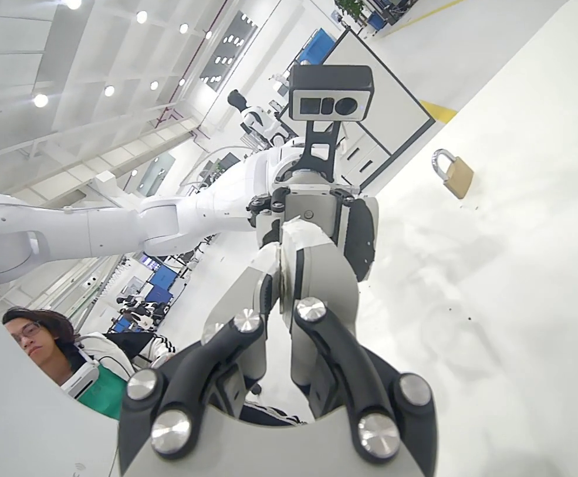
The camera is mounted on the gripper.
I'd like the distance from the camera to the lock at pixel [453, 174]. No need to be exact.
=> Roughly 36 centimetres.
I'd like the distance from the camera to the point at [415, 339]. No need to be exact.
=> Roughly 30 centimetres.
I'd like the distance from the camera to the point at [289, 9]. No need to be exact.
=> Roughly 521 centimetres.
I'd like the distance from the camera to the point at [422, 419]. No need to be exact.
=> Roughly 7 centimetres.
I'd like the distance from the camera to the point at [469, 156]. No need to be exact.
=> Roughly 41 centimetres.
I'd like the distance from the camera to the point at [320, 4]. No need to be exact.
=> Roughly 515 centimetres.
